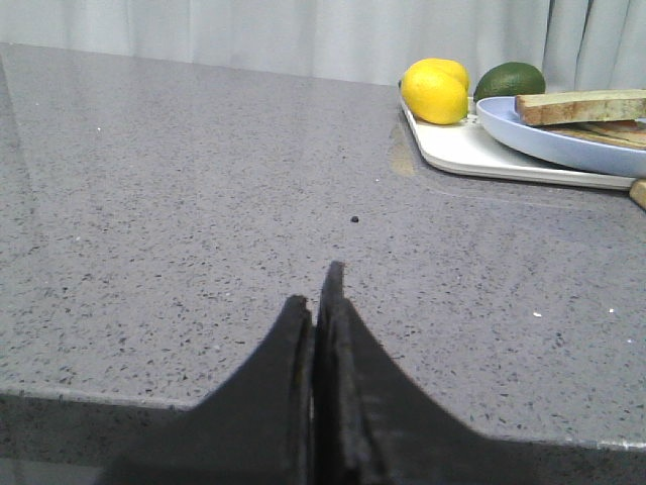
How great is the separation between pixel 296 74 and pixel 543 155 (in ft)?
1.415

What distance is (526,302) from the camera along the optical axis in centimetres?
26.7

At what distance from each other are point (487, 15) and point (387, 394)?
75.1 cm

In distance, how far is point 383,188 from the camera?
0.389 m

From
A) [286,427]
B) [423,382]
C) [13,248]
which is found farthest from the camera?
[13,248]

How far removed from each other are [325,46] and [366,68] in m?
0.070

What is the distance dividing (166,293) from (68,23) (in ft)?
2.142

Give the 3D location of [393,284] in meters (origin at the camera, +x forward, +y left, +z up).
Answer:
(0.269, -0.038, -0.035)

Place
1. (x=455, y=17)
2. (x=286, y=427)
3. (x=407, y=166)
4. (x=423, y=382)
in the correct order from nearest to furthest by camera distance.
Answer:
(x=286, y=427) < (x=423, y=382) < (x=407, y=166) < (x=455, y=17)

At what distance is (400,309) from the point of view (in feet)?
0.819

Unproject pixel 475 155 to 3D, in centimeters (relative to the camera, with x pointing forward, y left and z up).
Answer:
(48.7, -14.9, 6.4)

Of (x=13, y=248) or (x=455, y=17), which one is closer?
(x=13, y=248)

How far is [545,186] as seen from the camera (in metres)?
0.431

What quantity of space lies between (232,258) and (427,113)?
1.153 feet

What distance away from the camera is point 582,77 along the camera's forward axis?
745mm

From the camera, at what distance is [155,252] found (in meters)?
0.277

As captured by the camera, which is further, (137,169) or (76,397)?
(137,169)

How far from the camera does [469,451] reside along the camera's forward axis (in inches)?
2.45

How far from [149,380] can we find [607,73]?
2.573 feet

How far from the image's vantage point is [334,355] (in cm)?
9.4

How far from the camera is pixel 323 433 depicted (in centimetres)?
9.4

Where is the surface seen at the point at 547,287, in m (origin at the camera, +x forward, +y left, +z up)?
(0.282, -0.127, -0.038)

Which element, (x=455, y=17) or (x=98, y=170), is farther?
(x=455, y=17)
